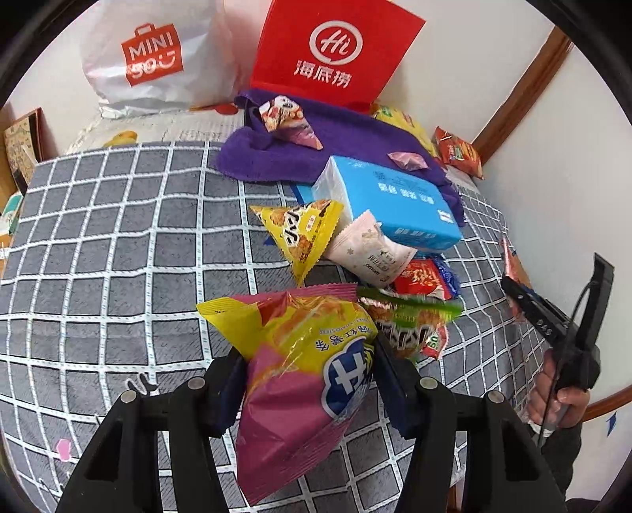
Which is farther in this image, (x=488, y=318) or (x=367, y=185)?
(x=488, y=318)

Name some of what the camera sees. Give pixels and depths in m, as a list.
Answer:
- blue tissue pack (391, 201): 0.210 m
- grey checked bedspread (119, 245): 0.161 m
- pink-and-yellow chip bag (300, 379): 0.075 m

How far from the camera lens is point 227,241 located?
0.200 meters

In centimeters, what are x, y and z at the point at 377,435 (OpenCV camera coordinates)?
(5.4, 13.2, 16.2)

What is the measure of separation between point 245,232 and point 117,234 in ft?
0.406

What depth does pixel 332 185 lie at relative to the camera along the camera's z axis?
0.715 ft

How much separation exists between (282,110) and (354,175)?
13.1cm

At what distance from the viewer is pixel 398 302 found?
12.4 cm

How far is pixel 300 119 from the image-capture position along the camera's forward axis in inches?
10.19

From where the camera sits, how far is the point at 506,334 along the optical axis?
0.887 ft

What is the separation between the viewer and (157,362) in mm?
133

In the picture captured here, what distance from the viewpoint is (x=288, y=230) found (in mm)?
178

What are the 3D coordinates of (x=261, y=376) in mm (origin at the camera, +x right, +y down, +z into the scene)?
(-17, 35, 77)

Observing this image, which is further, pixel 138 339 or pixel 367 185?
pixel 367 185

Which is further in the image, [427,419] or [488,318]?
[488,318]

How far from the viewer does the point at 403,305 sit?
123mm

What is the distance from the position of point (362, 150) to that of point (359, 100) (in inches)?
4.33

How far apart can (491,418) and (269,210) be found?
0.192 m
